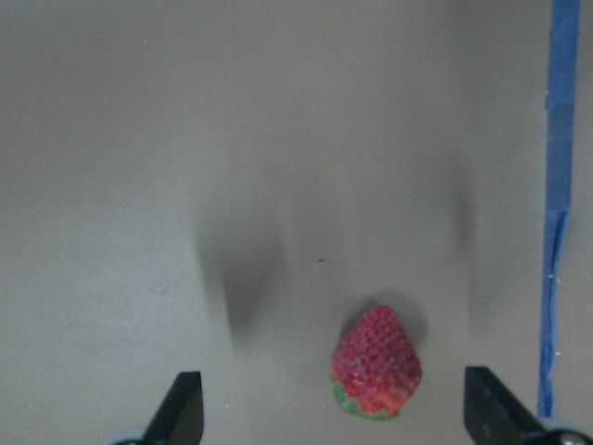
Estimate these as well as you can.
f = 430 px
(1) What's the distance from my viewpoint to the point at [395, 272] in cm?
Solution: 16.7 cm
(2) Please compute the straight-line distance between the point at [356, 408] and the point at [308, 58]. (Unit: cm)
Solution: 12.2 cm
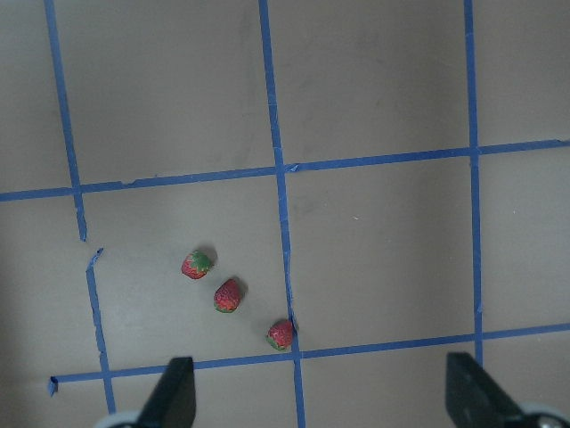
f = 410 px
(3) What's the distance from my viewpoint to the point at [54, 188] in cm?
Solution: 49.2 cm
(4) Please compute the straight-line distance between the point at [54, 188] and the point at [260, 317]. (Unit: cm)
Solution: 29.4 cm
